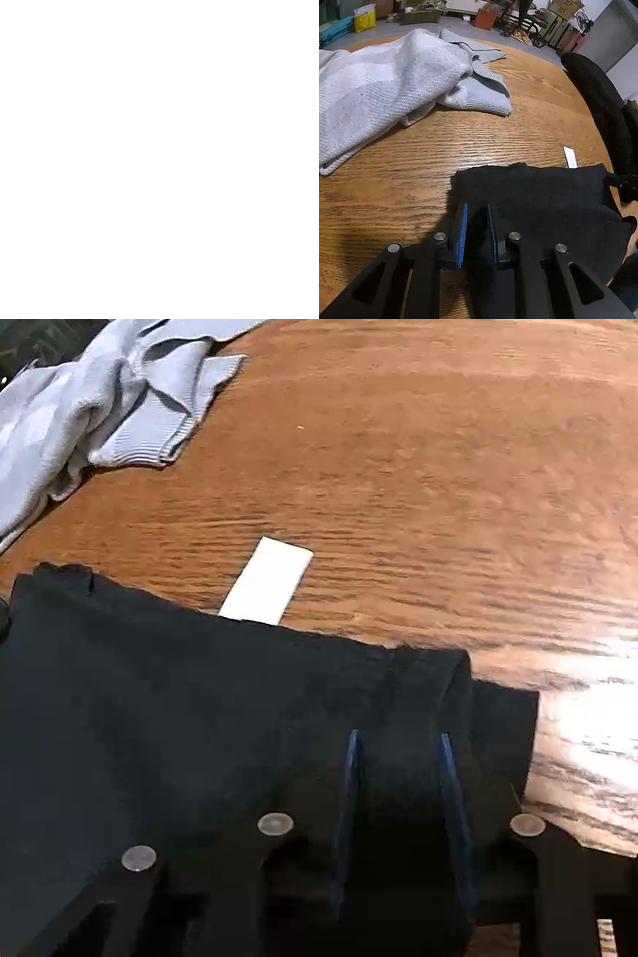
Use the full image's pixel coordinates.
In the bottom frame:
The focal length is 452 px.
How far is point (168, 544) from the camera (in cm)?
22.1
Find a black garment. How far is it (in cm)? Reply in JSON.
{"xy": [165, 711], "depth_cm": 15.9}
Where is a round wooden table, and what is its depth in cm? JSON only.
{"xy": [495, 404], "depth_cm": 18.6}
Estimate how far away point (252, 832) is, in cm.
7.3
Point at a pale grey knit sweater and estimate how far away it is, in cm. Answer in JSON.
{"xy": [94, 404], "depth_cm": 23.6}
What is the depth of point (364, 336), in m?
0.237
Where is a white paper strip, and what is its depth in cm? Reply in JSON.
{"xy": [268, 580], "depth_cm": 18.9}
